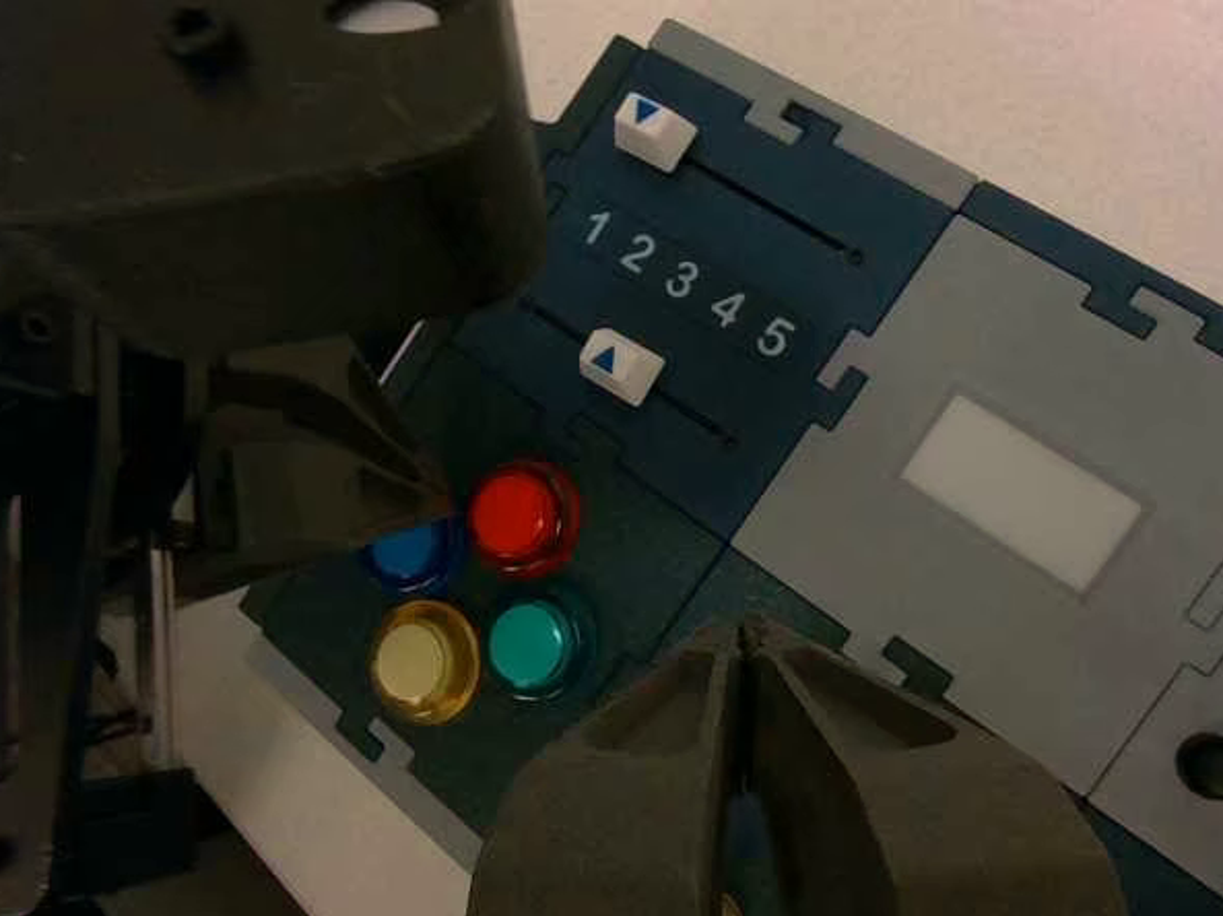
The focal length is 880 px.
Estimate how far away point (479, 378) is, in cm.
24.1
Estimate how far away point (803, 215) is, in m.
0.22
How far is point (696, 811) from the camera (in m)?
0.08
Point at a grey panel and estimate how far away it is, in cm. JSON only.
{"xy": [1038, 467], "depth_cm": 20.0}
